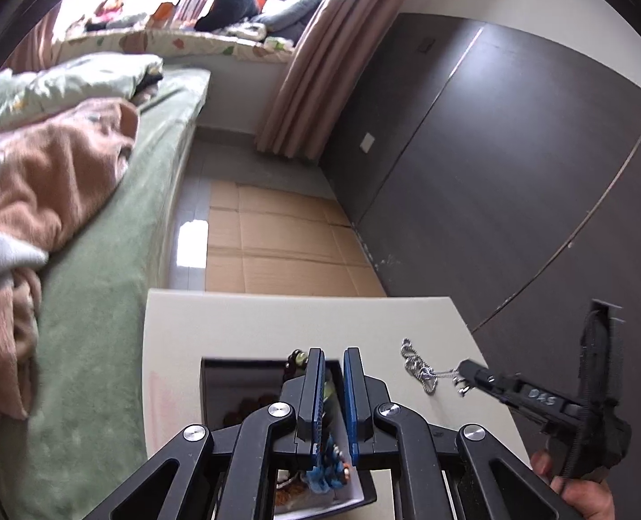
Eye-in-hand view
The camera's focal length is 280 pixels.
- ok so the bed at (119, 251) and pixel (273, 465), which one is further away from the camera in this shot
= bed at (119, 251)
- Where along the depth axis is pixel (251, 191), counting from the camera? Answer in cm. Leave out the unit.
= 123.8
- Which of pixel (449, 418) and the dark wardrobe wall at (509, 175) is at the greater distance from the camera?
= dark wardrobe wall at (509, 175)
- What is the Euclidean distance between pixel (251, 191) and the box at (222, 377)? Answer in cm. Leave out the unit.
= 117.2
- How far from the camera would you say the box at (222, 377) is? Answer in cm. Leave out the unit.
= 16.7
